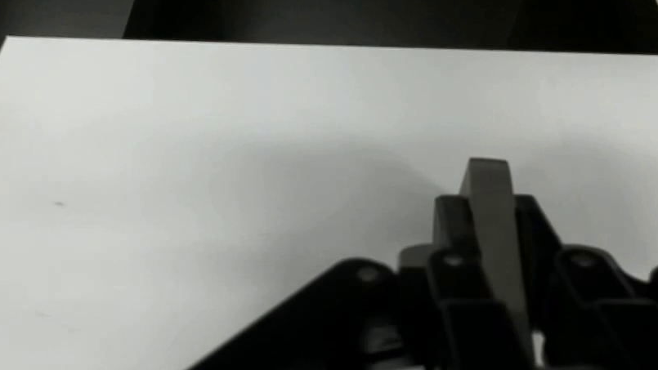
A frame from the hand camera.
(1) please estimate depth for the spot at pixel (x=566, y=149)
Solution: 8.1 inches
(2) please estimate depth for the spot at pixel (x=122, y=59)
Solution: 9.0 inches
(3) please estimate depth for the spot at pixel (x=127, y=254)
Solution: 7.3 inches
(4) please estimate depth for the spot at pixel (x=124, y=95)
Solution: 8.7 inches
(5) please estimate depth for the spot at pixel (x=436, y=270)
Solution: 4.9 inches
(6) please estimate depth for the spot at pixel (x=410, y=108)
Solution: 8.5 inches
